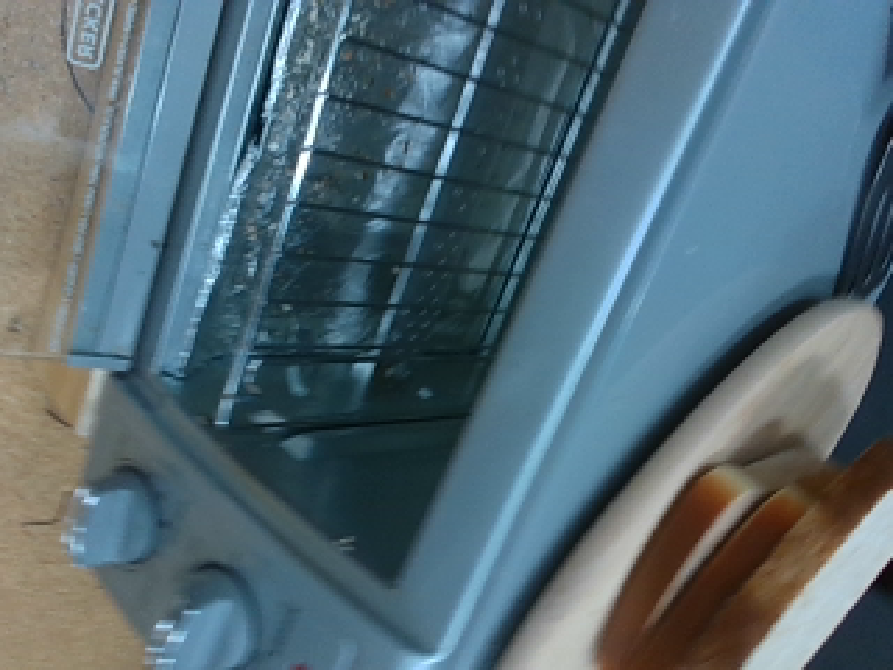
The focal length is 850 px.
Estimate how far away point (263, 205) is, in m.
0.330
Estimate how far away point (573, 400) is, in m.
0.235
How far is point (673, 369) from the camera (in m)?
0.259
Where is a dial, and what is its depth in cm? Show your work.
Position in the image: (113, 515)
Edge pixels: (104, 481), (115, 561)
Apparent span = sqrt((115 - 104)^2 + (561 - 481)^2) = 81 px
Actual span: about 3.0 cm
Distance = focal length * actual span / apparent span = 850 * 3.0 / 81 = 31.5 cm
